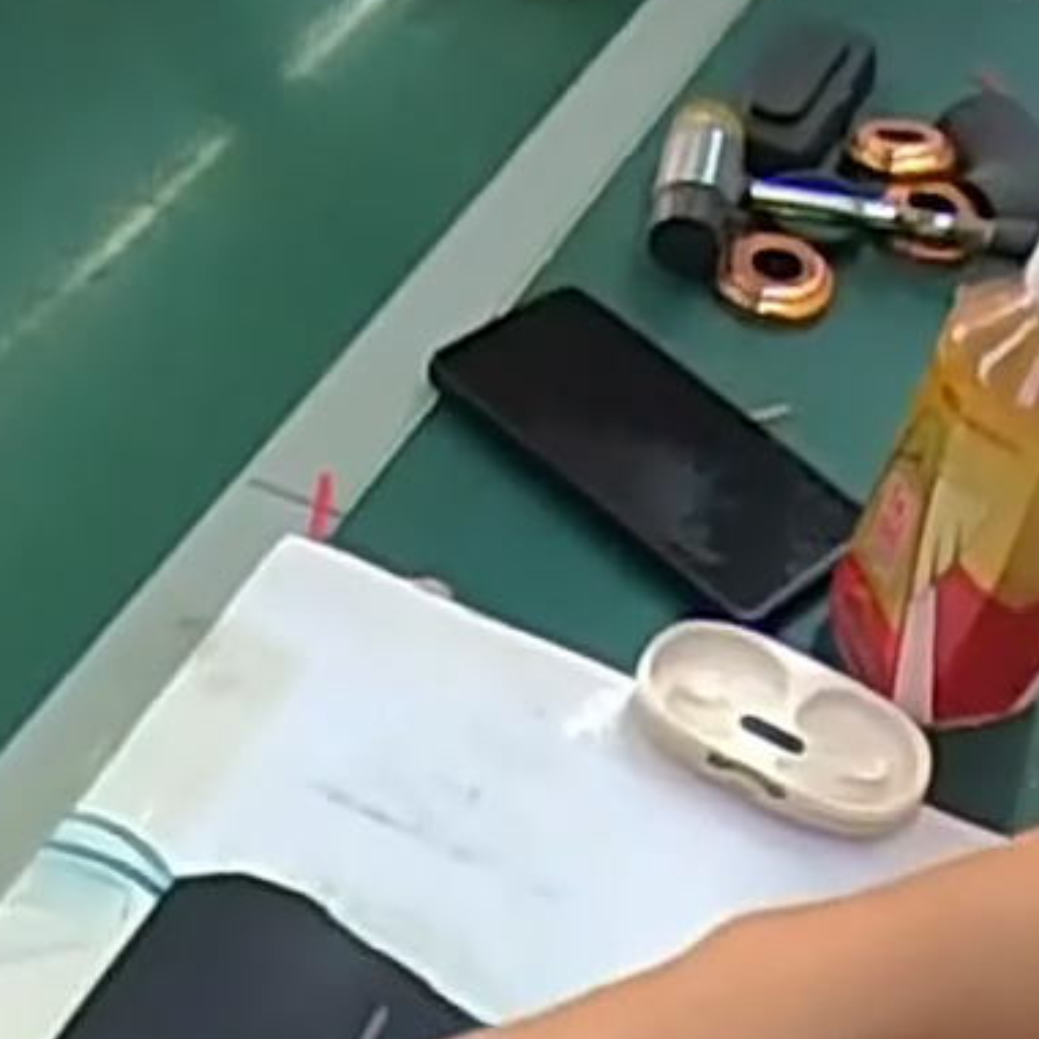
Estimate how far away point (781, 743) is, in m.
0.671
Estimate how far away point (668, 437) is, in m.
0.776
